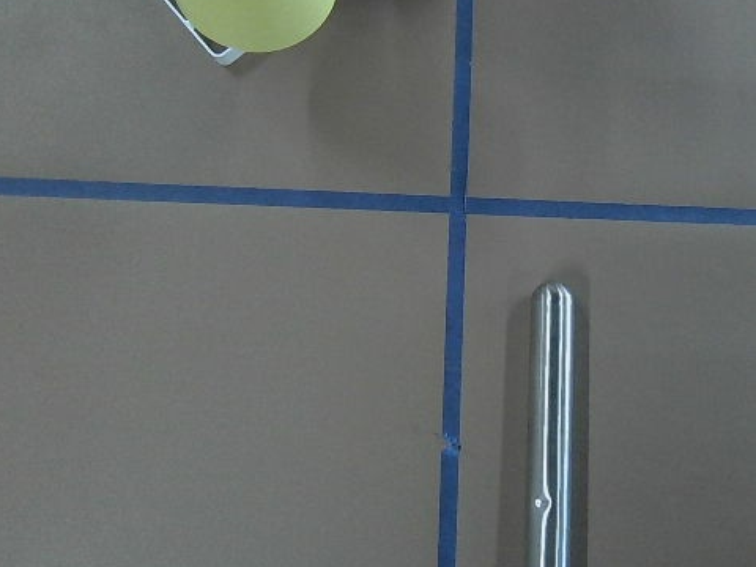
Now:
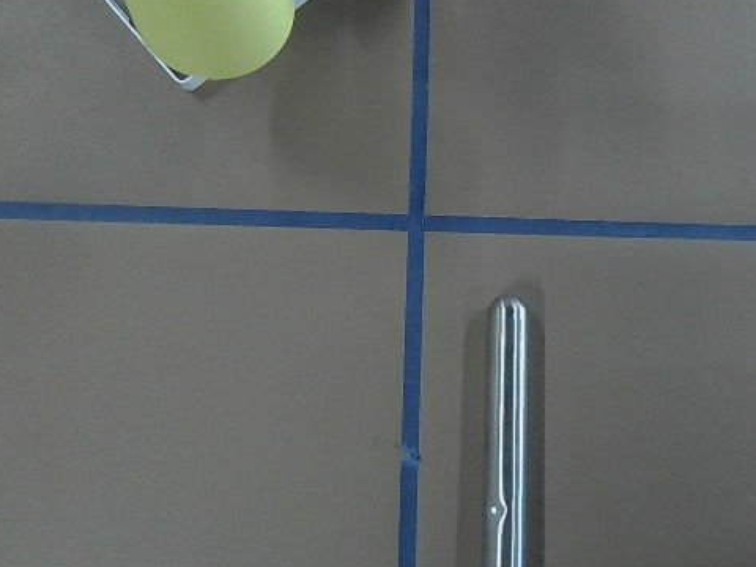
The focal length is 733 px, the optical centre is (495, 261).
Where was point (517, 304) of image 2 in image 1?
[563, 291]
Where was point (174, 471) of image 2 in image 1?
[208, 458]
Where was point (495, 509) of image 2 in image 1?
[539, 501]
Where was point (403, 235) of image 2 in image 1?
[445, 218]
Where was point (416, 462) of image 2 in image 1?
[457, 451]
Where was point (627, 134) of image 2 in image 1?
[677, 115]
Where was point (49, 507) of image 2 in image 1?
[81, 494]
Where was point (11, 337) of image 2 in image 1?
[42, 319]
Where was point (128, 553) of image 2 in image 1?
[162, 541]
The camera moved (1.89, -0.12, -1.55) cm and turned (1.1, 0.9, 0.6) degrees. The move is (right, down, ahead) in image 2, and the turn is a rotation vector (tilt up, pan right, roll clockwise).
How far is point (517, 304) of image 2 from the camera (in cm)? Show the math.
In image 1: (563, 291)
Lens distortion: small
Without the rotation = (563, 291) rotated by (-1.1, -0.9, -0.6) degrees = (552, 304)
Disparity in x = 552 - 517 = 35 px
Pixels from centre = 552 - 495 = 57 px
Depth = (focal length · move right - pixels from centre · move ahead) / disparity = (733 · 1.89 - 57 · (-1.55)) / 35 = (1385.37 - (-88.35)) / 35 = 1473.72 / 35 = 42.1 cm
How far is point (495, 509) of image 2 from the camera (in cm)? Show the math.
In image 1: (539, 501)
Lens distortion: small
Without the rotation = (539, 501) rotated by (-1.1, -0.9, -0.6) degrees = (530, 516)
Disparity in x = 530 - 495 = 35 px
Pixels from centre = 530 - 495 = 35 px
Depth = (focal length · move right - pixels from centre · move ahead) / disparity = (733 · 1.89 - 35 · (-1.55)) / 35 = (1385.37 - (-54.25)) / 35 = 1439.62 / 35 = 41.1 cm
